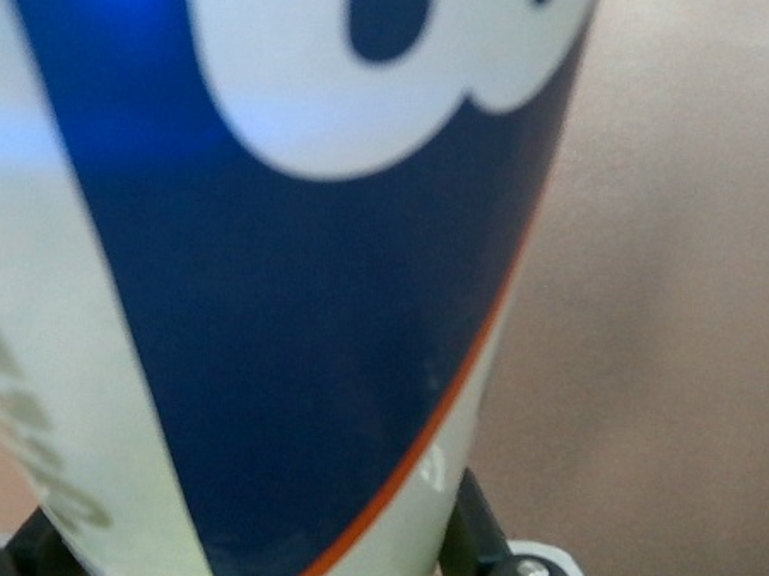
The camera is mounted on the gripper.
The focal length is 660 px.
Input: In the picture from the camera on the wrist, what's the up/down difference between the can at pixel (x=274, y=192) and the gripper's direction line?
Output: Up 3 in.
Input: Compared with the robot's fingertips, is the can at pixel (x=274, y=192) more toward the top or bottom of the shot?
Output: Top.
